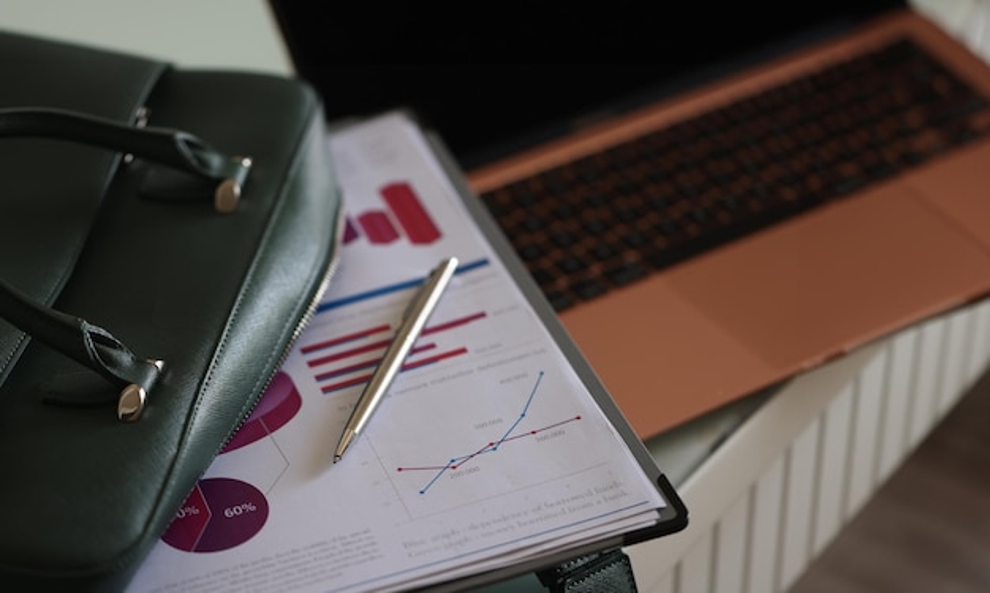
the ballpoint pen at (396, 351), width
[meters]
0.009 metres
how far away is the ballpoint pen at (396, 351) from the camera in this shot
a. 3.023 metres
b. 1.695 metres
c. 0.951 metres
c. 0.951 metres
